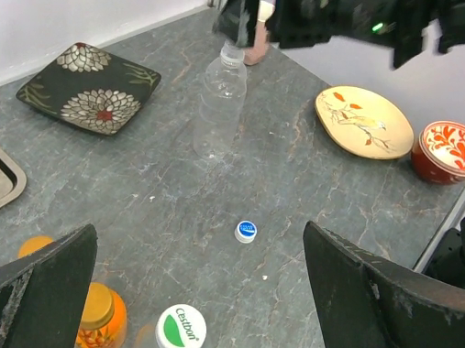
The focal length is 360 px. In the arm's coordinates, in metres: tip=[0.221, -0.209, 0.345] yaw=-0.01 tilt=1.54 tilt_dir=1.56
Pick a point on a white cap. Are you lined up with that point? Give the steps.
White cap: at (182, 329)
Where the gripper would land if lowered vertically: (178, 315)
Offset right in the image ≈ 0.002 m
Offset up in the image ≈ -0.008 m
Image right, in the arm's axes = (cos(yaw), sin(yaw)) = (cos(-0.01), sin(-0.01)) = (1.000, -0.010)
Image up, in the arm's axes = (-sin(yaw), cos(yaw)) = (0.010, 1.000)
Move = offset right × image right + offset up × image up = 0.002 × (1.000, -0.010) + (-0.008) × (0.010, 1.000) = (0.002, -0.008) m
New position = tip + move = (0.221, -0.209) + (0.002, -0.008) = (0.223, -0.217) m
Distance to move = √(0.002² + (-0.008)²) = 0.008 m
Lined up (within 0.02 m)? 0.008 < 0.02, so yes
